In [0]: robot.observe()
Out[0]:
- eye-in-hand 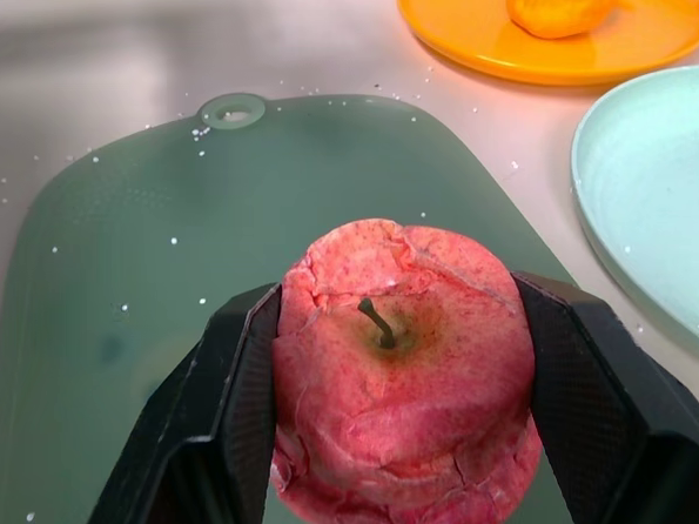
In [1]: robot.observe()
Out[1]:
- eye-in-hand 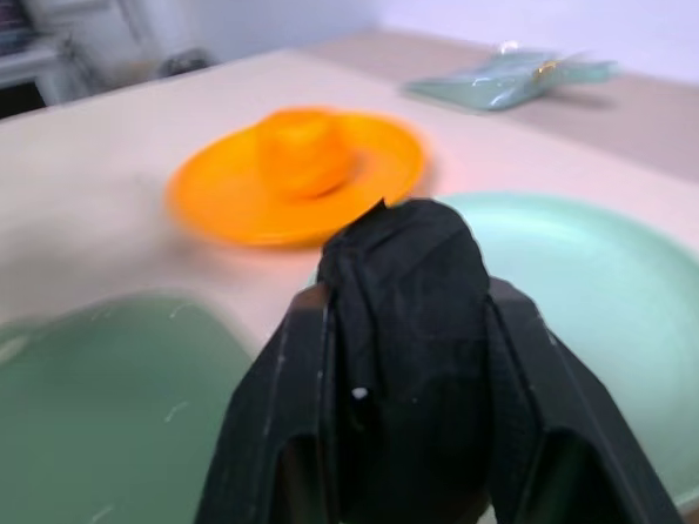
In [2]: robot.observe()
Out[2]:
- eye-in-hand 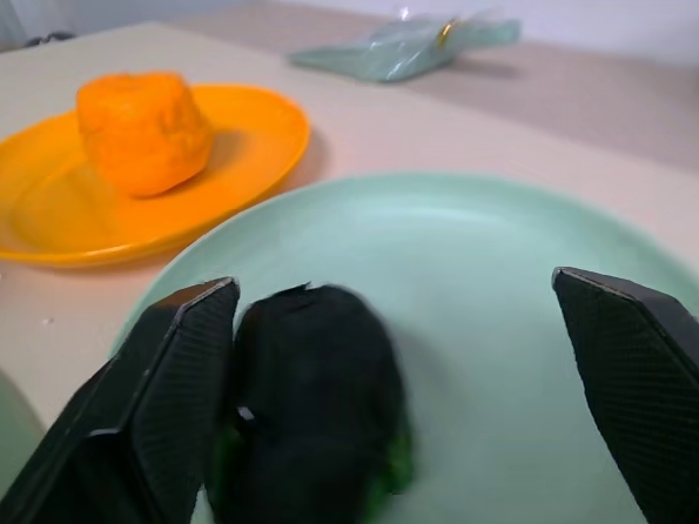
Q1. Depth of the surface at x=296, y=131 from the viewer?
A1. Around 27.7 cm.

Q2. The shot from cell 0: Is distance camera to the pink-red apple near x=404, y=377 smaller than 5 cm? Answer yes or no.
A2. No.

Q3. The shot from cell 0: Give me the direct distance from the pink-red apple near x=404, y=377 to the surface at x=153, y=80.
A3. Around 26.8 cm.

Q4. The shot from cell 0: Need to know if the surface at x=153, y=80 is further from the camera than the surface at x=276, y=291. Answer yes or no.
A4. Yes.

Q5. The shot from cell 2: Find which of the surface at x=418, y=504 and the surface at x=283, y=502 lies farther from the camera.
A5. The surface at x=418, y=504 is further away.

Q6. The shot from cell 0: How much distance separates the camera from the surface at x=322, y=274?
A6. Approximately 9.5 cm.

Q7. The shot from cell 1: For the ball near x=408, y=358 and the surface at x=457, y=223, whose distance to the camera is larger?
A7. The surface at x=457, y=223 lies farther out.

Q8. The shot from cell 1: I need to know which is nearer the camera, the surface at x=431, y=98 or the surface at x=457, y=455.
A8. That would be the surface at x=457, y=455.

